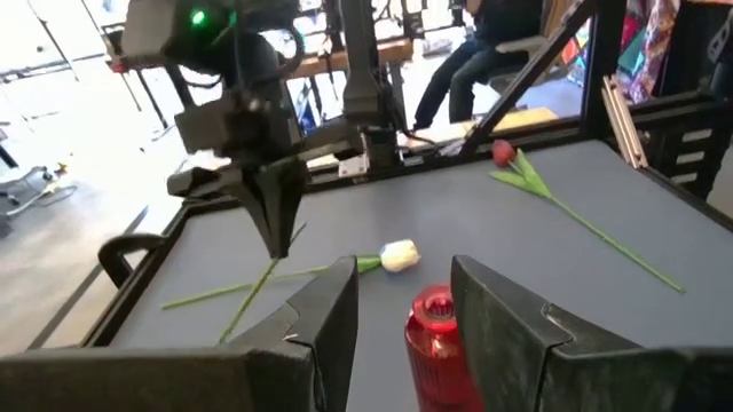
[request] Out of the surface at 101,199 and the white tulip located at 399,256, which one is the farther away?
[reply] surface at 101,199
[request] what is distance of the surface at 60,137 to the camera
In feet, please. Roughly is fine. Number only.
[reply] 13
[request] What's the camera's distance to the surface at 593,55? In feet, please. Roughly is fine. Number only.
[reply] 2
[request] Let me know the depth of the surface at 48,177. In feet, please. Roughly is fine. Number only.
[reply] 11
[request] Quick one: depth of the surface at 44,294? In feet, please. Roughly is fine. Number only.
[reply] 7
